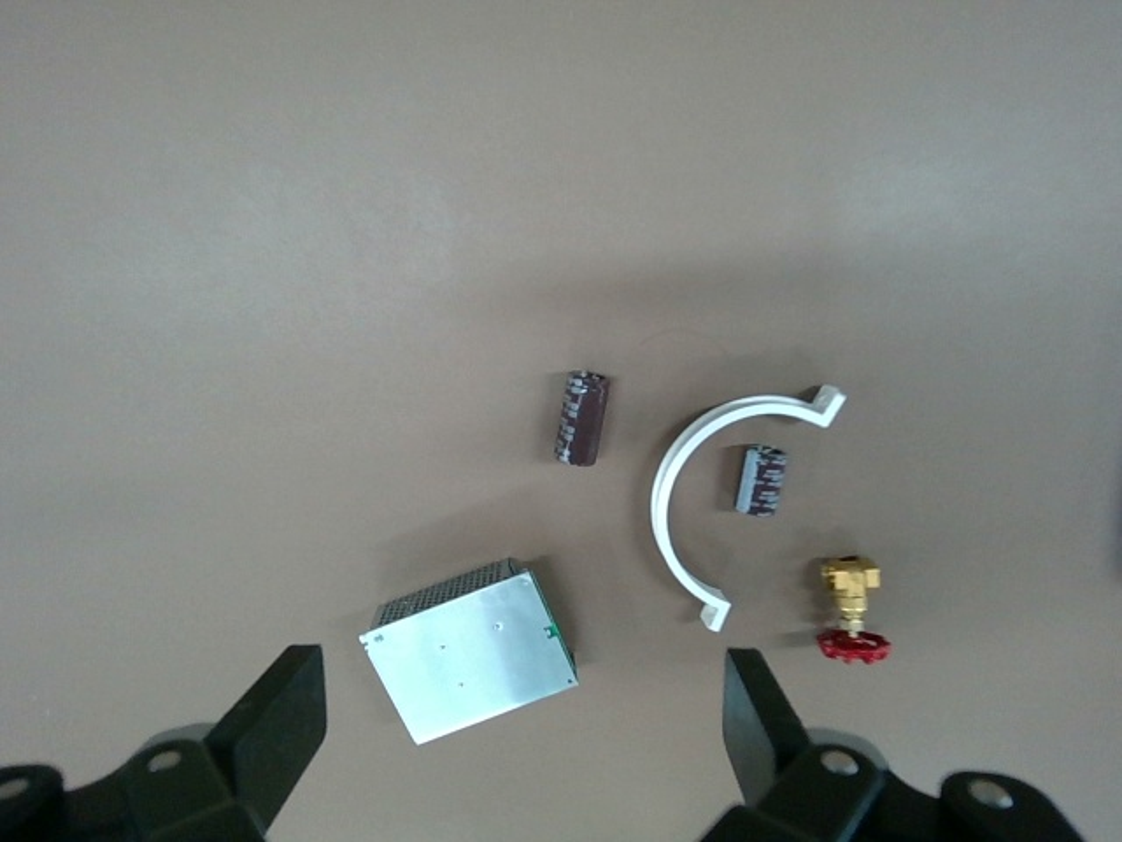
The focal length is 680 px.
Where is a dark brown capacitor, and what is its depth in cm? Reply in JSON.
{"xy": [586, 390], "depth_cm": 46.1}
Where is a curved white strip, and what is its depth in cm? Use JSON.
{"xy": [819, 413], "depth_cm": 47.7}
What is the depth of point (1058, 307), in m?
0.495
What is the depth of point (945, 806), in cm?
9.6
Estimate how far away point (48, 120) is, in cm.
42.4
